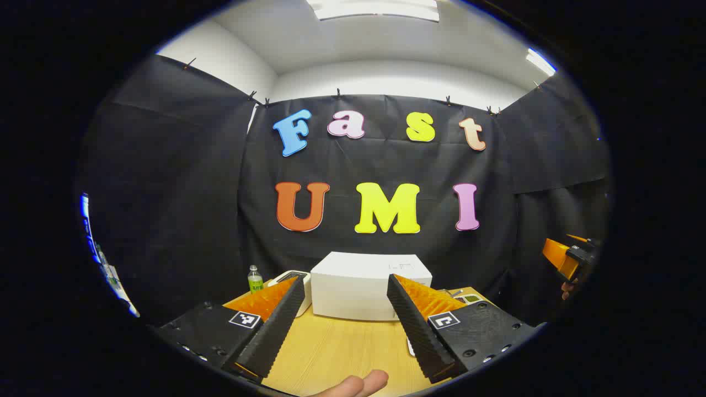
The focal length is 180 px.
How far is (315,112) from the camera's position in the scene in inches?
38.86

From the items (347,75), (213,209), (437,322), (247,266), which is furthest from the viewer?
(347,75)

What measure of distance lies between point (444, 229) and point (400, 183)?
1.199ft

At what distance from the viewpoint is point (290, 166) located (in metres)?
0.948

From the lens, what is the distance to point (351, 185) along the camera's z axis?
91.6 centimetres

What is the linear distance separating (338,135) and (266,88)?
134.9 centimetres

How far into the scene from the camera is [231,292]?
724 mm

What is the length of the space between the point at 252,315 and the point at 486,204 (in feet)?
3.677

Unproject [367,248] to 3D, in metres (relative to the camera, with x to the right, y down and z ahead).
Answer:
(0.086, 0.277, 0.856)

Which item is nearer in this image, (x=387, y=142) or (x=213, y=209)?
(x=213, y=209)

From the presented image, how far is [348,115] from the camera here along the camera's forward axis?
3.189 feet

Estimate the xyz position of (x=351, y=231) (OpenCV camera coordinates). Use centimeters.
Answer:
(0.5, 17.9, 87.5)

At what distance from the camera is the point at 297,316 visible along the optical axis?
0.488m

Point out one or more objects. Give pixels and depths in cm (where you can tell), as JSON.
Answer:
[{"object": "wooden table", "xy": [336, 353]}, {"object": "white toaster-like appliance", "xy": [306, 288]}, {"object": "white microwave oven", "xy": [359, 289], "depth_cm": 48.4}, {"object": "green-labelled bottle", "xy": [255, 280], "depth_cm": 52.3}]

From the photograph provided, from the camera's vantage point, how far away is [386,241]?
852 millimetres

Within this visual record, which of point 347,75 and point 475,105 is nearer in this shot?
point 475,105

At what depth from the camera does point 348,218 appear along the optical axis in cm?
88.7

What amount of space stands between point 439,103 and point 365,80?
773 mm
